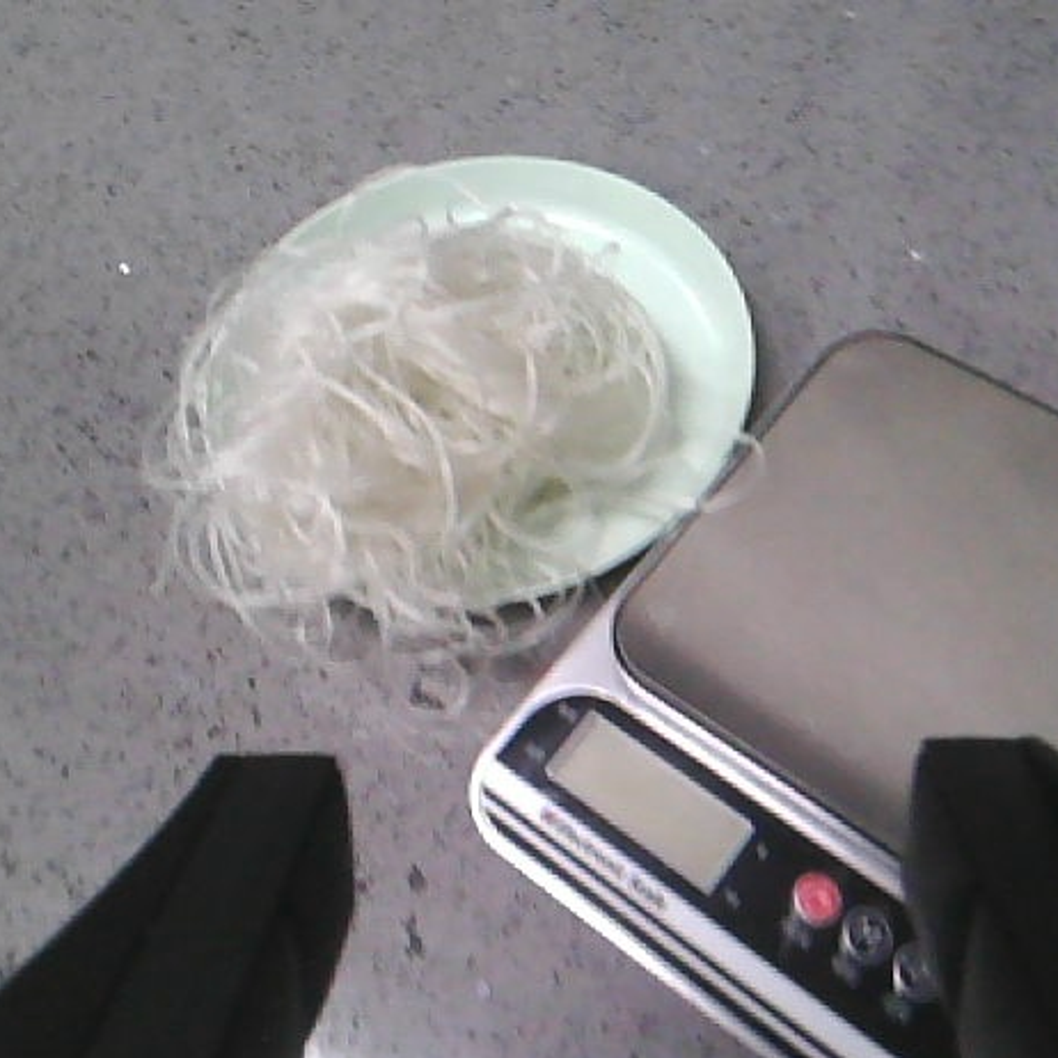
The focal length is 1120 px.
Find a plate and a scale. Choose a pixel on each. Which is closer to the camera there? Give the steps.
Plate: at (662, 257), depth ≈ 41.6 cm
Scale: at (942, 562), depth ≈ 32.4 cm
Compare the depths: 32.4 < 41.6
Closer to the camera: scale
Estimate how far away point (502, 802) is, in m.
0.312
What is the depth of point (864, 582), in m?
0.322
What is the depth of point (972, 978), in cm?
8.5
